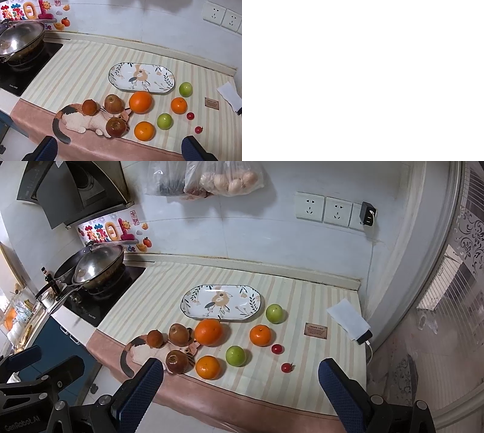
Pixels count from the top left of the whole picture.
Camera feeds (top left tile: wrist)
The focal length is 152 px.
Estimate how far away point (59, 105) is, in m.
0.568
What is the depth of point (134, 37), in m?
0.739
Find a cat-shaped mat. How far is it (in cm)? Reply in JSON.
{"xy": [81, 121], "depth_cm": 52.6}
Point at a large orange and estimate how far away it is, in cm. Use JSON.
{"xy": [140, 101], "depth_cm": 50.5}
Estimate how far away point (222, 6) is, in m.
0.445
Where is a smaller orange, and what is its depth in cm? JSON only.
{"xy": [179, 105], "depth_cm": 51.7}
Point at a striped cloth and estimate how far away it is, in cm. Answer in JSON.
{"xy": [78, 68], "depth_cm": 69.8}
